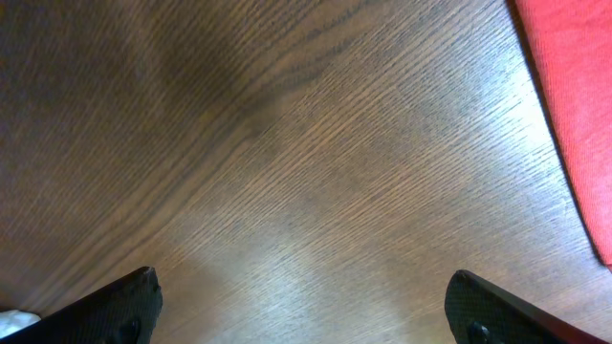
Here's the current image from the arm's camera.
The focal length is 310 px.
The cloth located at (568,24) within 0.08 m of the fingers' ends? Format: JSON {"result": false}
